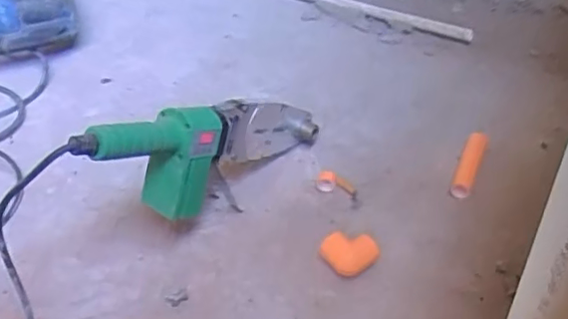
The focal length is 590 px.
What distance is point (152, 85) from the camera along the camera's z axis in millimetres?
978

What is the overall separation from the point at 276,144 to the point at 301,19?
38.7cm

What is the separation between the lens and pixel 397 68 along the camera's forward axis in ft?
3.162

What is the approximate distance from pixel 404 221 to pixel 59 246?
0.423 meters

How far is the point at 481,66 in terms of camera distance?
97.5cm

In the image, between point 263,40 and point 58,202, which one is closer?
point 58,202

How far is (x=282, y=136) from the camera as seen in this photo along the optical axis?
80.8 cm

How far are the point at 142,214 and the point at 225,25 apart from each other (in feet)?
1.618

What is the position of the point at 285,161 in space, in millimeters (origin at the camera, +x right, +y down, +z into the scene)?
(2, 3, 827)

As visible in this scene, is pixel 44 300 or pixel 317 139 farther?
pixel 317 139

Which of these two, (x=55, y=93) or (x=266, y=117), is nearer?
(x=266, y=117)

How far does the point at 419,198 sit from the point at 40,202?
1.620 feet

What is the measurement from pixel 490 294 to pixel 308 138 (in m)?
0.332

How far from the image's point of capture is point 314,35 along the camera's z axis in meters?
1.049

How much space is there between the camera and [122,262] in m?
0.709

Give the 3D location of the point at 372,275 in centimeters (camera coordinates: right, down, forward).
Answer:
(9.8, 13.0, 66.4)

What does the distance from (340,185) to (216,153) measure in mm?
184

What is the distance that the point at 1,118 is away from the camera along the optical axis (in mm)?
930

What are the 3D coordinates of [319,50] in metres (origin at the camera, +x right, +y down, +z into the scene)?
(0.060, -0.184, 1.005)

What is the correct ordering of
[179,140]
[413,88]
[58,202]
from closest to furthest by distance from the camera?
[179,140] < [58,202] < [413,88]

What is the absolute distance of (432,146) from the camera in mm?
827

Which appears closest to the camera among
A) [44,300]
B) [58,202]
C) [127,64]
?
[44,300]

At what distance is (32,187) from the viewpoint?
0.809 m
